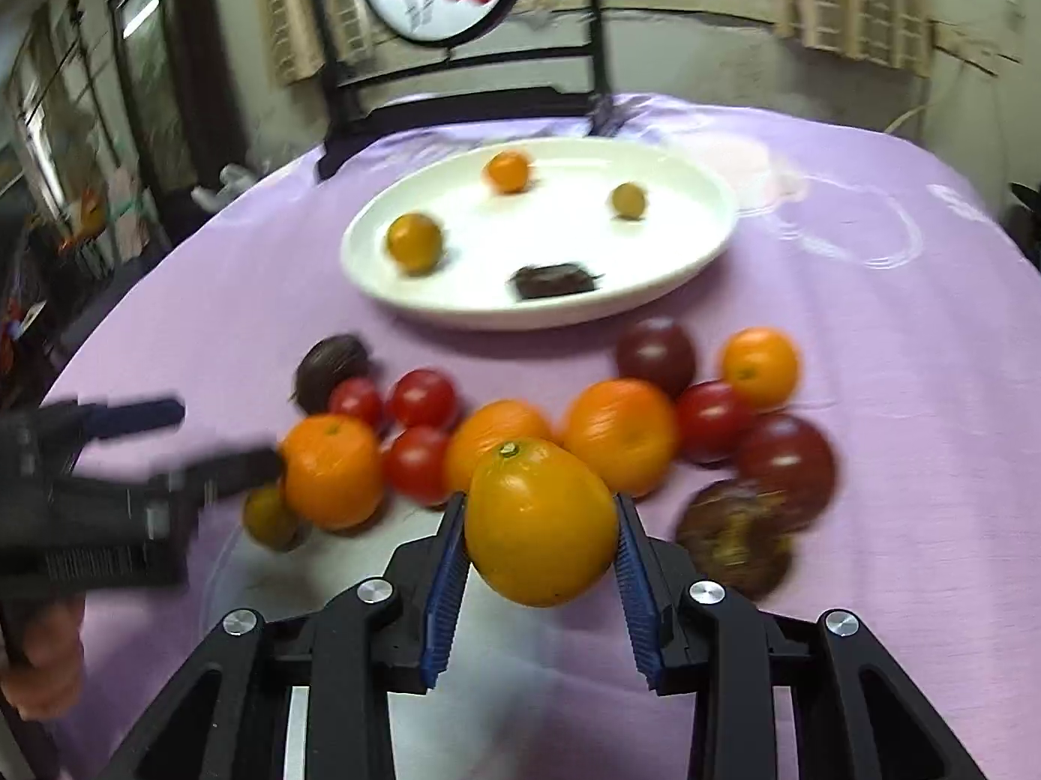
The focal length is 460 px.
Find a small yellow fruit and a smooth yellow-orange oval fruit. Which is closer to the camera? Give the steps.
Small yellow fruit: at (412, 237), depth ≈ 25.9 cm
Smooth yellow-orange oval fruit: at (541, 528), depth ≈ 9.5 cm
Depths: 9.5 < 25.9
Closer to the camera: smooth yellow-orange oval fruit
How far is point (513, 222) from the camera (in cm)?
31.9
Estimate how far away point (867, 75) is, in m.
0.650
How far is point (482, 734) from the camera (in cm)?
11.6
